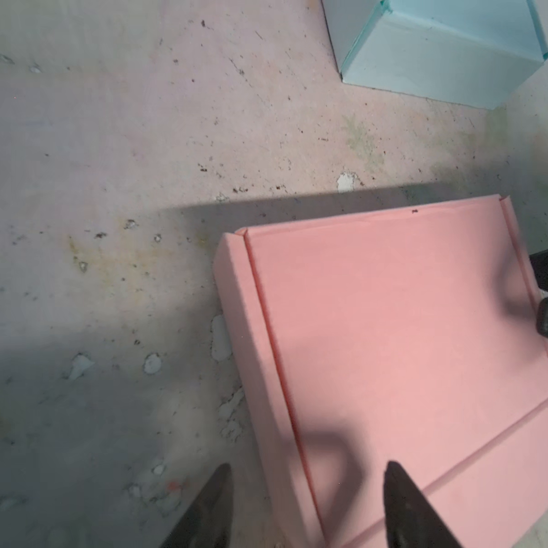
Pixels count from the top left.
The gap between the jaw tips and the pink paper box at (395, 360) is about 5.0 cm.
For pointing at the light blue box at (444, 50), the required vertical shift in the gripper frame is up.
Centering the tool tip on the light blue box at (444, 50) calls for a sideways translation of 8.4 cm right.
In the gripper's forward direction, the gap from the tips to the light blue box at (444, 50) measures 16.1 cm.
